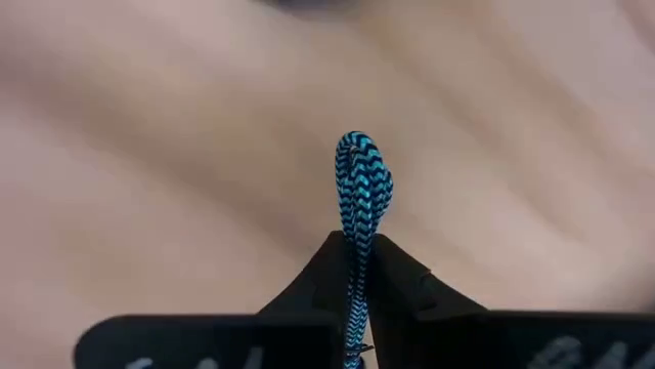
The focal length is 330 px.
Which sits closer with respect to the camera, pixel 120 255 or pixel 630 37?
pixel 630 37

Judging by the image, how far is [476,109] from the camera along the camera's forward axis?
0.355ft

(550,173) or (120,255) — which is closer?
(550,173)

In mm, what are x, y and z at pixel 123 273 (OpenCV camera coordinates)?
(-88, 38, 143)

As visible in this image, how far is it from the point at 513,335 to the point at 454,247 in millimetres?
101

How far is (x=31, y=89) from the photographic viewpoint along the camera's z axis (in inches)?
4.39

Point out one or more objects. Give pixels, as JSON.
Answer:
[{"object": "teal-and-black braided cable", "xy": [360, 185]}]

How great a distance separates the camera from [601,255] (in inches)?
5.08

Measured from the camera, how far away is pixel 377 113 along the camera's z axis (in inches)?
4.34

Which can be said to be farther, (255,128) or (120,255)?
(120,255)

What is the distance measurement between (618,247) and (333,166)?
116 mm

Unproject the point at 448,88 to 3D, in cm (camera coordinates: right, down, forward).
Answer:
(4.0, -3.1, 10.6)

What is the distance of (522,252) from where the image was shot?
5.13 inches

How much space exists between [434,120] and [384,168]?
3.2 centimetres

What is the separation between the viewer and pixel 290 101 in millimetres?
110

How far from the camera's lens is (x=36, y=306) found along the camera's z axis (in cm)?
15.3

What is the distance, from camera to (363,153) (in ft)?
0.299

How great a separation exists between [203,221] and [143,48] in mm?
64
